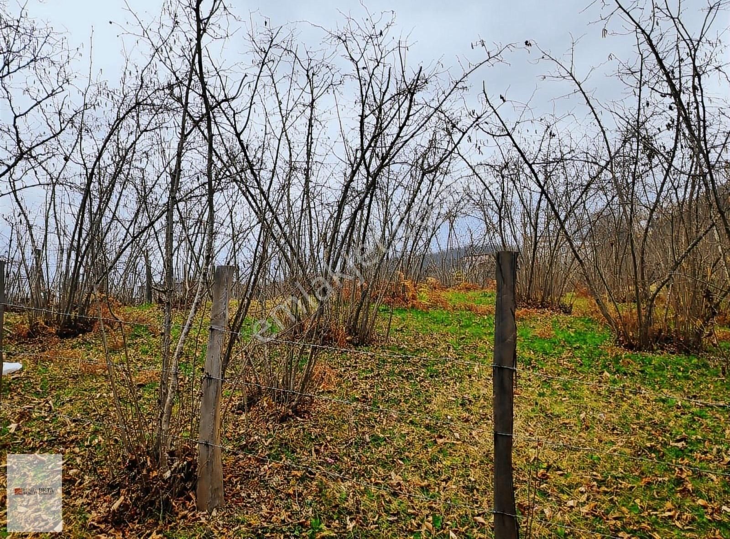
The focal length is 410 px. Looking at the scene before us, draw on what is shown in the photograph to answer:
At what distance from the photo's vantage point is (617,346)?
555 cm

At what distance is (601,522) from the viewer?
7.75 feet

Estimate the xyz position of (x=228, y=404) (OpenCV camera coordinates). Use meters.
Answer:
(-0.95, 0.94, 2.88)

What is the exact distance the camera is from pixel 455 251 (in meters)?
17.4

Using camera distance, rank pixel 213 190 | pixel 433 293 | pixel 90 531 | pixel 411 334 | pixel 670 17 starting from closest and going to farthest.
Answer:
pixel 90 531 → pixel 213 190 → pixel 670 17 → pixel 411 334 → pixel 433 293

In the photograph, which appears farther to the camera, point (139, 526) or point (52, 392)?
point (52, 392)

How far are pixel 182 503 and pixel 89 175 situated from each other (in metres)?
4.39

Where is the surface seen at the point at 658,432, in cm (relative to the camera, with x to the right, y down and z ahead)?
(236, 131, 332)

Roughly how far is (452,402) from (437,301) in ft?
16.4

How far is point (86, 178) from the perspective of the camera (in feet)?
16.9

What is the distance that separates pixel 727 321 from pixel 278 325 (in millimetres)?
6709

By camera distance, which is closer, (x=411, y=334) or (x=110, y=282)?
(x=411, y=334)

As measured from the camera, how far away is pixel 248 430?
326 cm

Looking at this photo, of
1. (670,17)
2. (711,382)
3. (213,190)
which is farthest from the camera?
(711,382)

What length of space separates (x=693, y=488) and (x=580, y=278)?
32.4 ft

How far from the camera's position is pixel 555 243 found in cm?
933

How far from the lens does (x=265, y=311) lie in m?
3.70

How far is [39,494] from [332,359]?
3016 millimetres

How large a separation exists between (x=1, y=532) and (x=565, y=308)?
9206mm

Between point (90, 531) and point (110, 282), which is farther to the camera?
point (110, 282)

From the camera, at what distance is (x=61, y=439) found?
122 inches

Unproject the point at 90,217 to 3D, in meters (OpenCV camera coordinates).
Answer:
(-2.95, -0.56, 4.44)

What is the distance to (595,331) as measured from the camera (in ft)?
21.8
